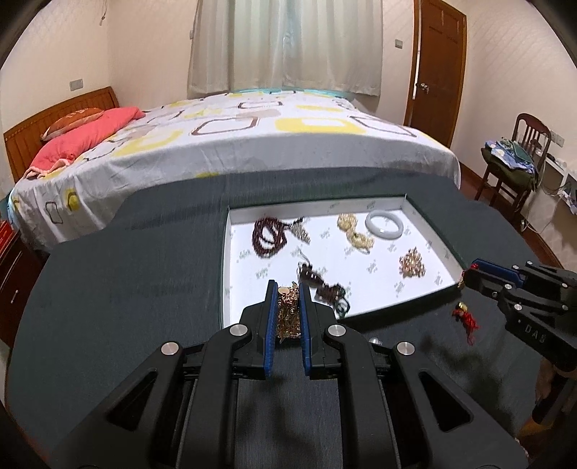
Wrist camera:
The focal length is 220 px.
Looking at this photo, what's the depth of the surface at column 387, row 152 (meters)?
0.560
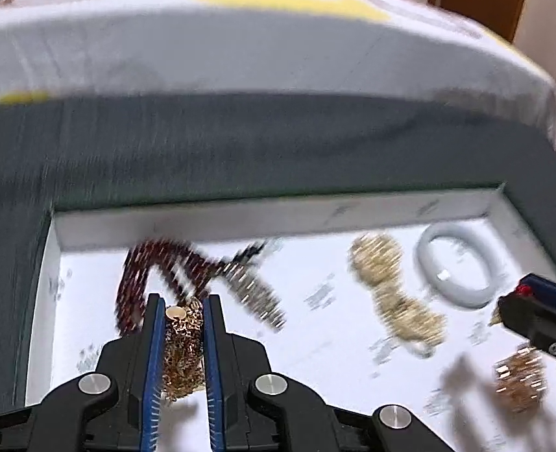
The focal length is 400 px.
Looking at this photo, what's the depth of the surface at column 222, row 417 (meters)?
0.072
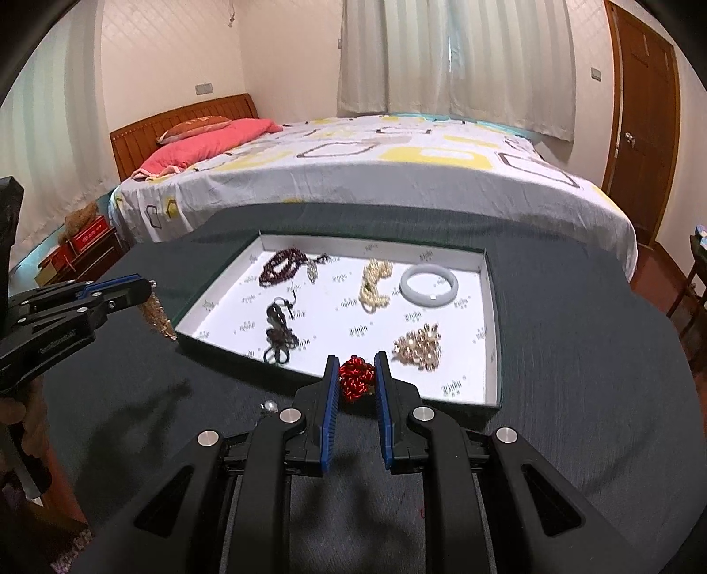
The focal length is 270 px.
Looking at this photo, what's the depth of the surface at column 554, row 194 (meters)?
0.403
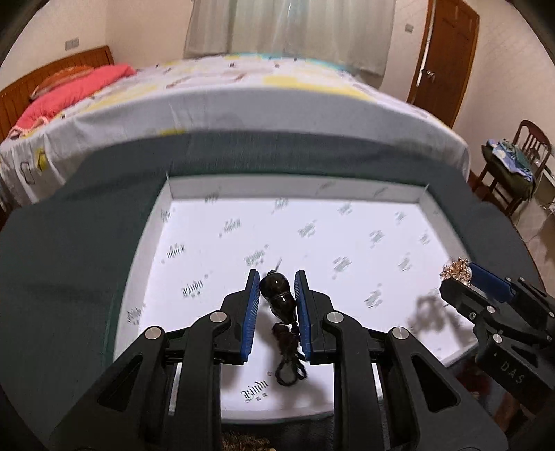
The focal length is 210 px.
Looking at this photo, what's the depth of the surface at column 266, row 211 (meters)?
0.217
